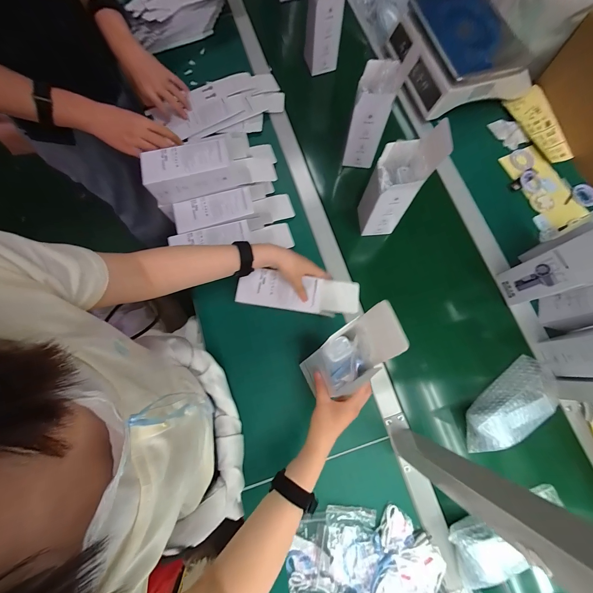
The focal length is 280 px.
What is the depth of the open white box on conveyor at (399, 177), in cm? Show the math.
Edges: (447, 119), (361, 235)
Actual size ≈ 28.3 cm
Size in the image = √((447 - 361)² + (235 - 119)²) = 144 px
Depth = focal length · actual size / size in the image = 280 · 28.3 / 144 = 55.0 cm
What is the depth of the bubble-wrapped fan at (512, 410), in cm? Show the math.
Edges: (468, 451), (548, 374)
Actual size ≈ 20.6 cm
Size in the image = √((548 - 468)² + (451 - 374)²) = 111 px
Depth = focal length · actual size / size in the image = 280 · 20.6 / 111 = 52.0 cm
